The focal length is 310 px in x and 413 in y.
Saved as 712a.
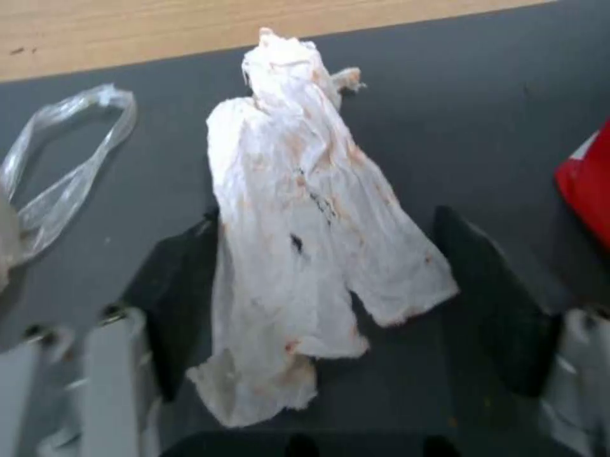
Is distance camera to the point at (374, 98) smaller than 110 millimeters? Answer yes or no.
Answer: no
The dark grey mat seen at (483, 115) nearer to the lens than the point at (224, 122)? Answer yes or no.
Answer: no
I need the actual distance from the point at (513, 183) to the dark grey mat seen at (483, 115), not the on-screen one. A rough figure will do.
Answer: 37 millimeters
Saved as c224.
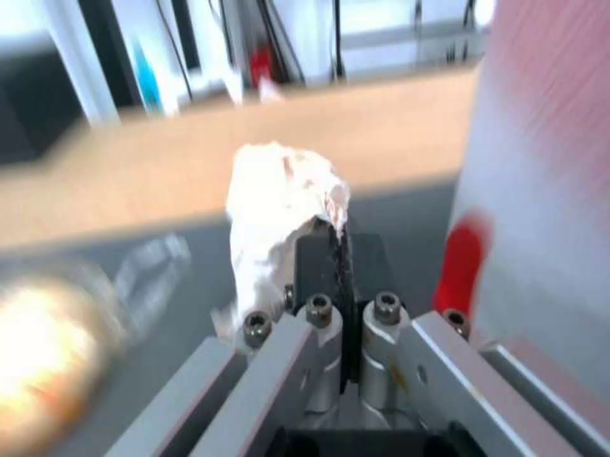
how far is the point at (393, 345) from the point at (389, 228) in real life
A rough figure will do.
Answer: 191 millimeters
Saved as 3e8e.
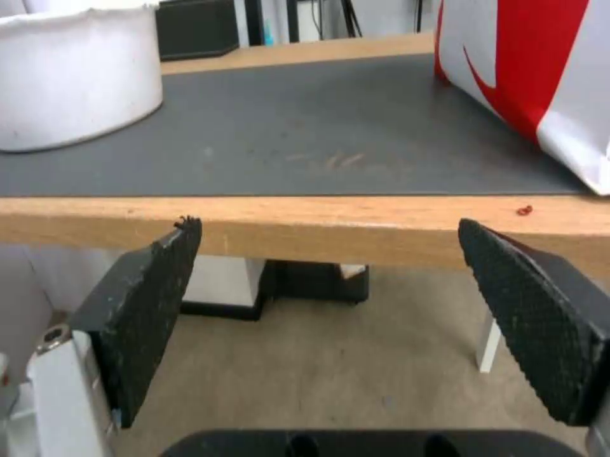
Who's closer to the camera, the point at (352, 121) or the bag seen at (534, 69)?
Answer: the bag seen at (534, 69)
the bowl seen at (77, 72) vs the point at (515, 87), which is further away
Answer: the bowl seen at (77, 72)
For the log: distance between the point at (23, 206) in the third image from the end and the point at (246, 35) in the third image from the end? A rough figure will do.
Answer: 143 millimeters
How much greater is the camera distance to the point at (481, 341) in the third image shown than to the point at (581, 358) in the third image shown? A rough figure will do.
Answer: 997 millimeters
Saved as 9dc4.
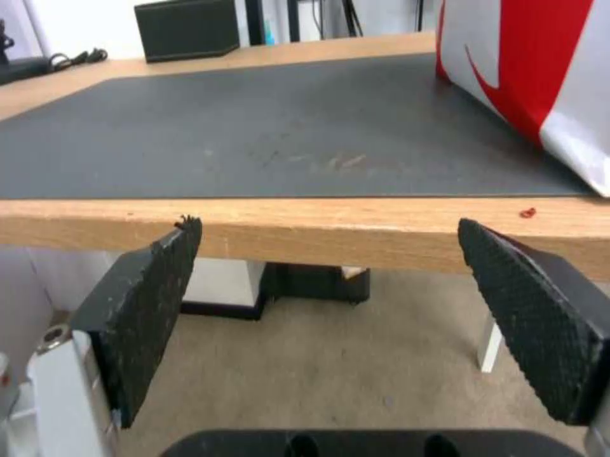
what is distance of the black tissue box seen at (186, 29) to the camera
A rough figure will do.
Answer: 716 millimeters
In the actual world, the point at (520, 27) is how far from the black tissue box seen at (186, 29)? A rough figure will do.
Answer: 703 millimeters
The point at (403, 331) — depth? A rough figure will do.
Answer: 1200 millimeters
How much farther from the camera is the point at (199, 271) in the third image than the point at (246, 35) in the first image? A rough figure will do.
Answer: 1045 millimeters
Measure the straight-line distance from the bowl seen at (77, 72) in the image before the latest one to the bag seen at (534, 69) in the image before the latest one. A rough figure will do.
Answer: 401 millimeters
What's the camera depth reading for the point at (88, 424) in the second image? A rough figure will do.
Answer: 183 millimeters
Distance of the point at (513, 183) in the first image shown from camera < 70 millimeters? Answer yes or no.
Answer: no
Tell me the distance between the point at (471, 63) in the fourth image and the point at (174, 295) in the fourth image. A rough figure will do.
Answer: 297 millimeters
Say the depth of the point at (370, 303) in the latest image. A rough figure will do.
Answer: 1309 millimeters
